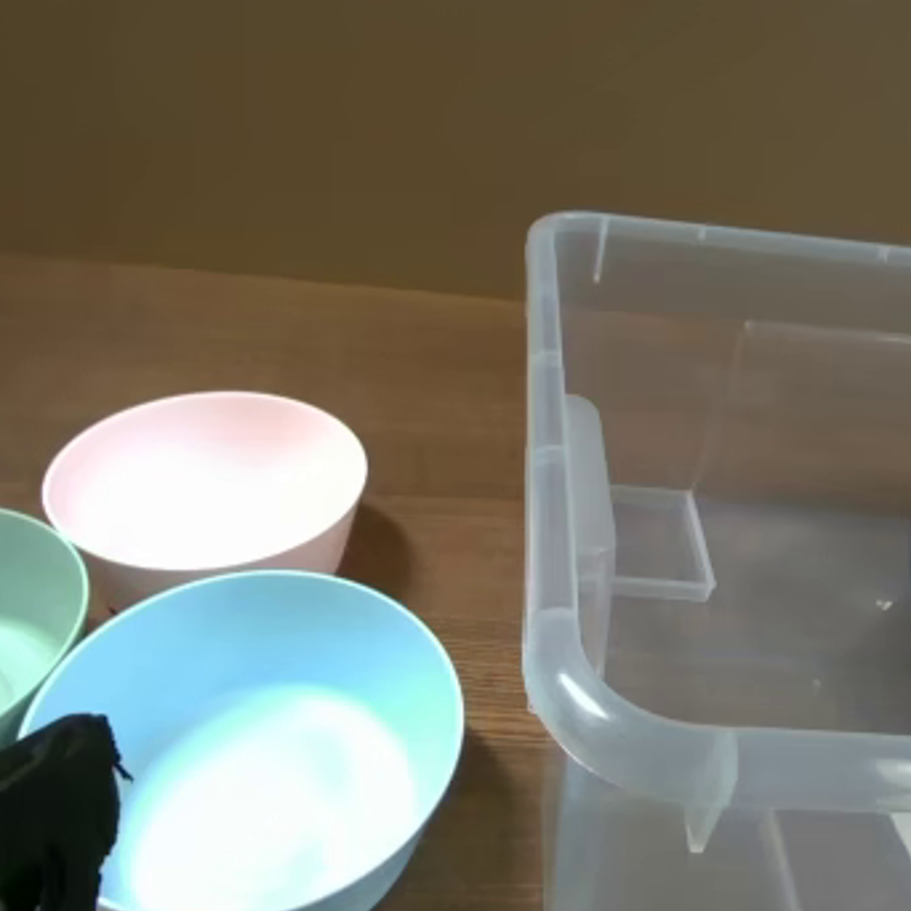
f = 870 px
[request] If the gripper moves to the left, does it get farther from the container at (768, 368)?
Options: Yes | No
[reply] Yes
[request] which way do i move the gripper sideways to get away from the light blue bowl at (273, 680)?
Options: left | right
[reply] right
[request] vertically in the picture, does the container at (768, 368) go down or up to reach the light blue bowl at (273, 680)?
Options: up | down
[reply] down
[request] If the gripper moves 50 centimetres forward, will its fingertips undershoot the container at (768, 368)?
Options: No | Yes
[reply] No
